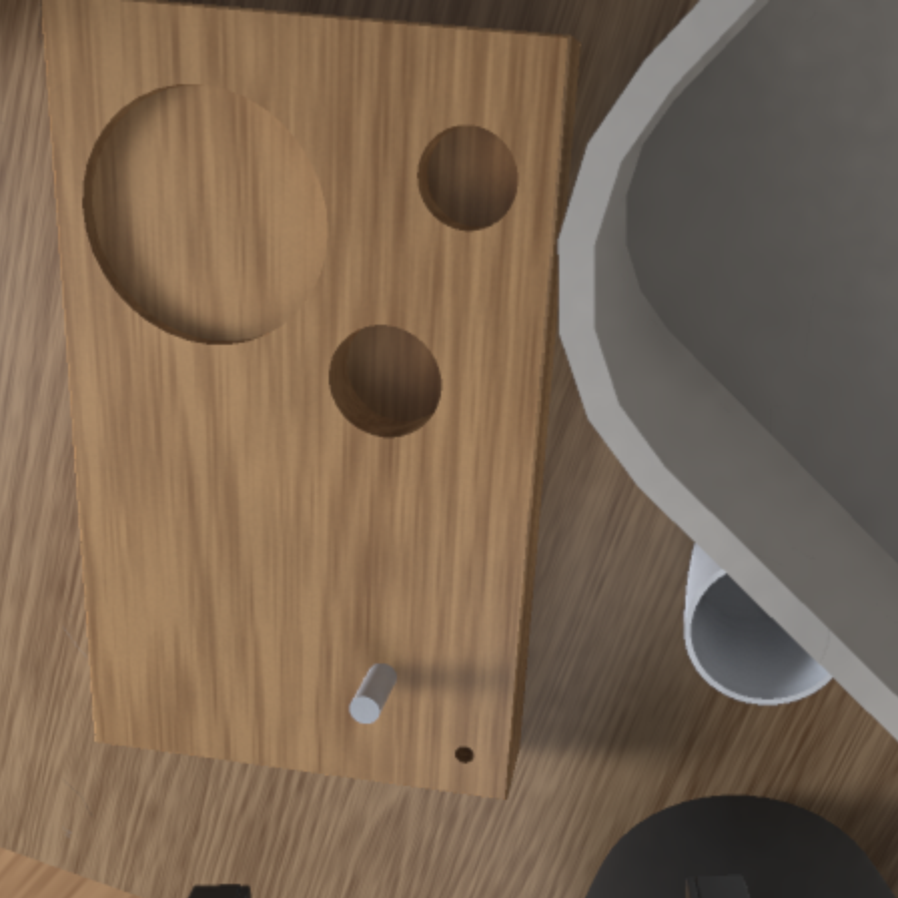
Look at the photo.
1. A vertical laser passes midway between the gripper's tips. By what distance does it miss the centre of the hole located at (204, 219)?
10.1 centimetres
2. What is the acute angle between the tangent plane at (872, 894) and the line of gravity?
9°
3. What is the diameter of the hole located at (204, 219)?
4.6 centimetres
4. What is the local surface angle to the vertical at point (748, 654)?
3°
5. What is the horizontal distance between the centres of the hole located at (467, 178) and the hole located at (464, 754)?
11.8 centimetres
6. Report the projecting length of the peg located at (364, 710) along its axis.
1.3 centimetres
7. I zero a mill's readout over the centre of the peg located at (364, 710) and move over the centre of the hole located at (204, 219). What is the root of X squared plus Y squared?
9.7 centimetres
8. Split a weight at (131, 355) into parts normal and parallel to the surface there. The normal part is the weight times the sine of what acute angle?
90°
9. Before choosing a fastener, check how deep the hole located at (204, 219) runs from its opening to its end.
0.4 centimetres
